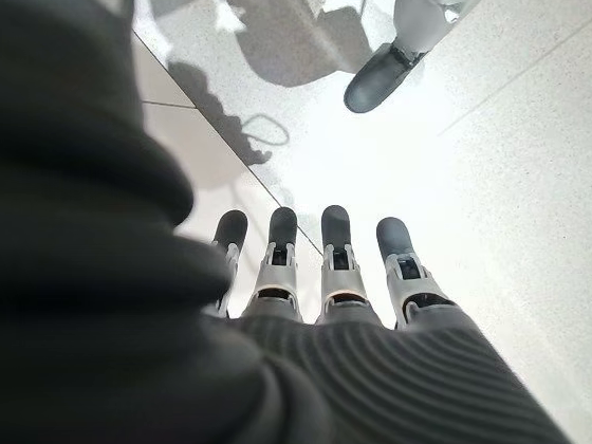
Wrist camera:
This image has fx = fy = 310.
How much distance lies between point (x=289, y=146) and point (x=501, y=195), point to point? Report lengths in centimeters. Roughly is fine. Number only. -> 38
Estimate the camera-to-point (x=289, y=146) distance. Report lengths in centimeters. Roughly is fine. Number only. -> 55
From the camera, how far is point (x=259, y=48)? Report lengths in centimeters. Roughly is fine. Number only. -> 50
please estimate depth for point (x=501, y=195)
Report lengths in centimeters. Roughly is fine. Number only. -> 56
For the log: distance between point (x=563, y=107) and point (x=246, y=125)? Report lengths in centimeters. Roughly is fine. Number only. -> 51
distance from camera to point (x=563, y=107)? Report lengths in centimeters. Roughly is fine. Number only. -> 51
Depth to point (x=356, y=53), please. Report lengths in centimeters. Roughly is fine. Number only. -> 50
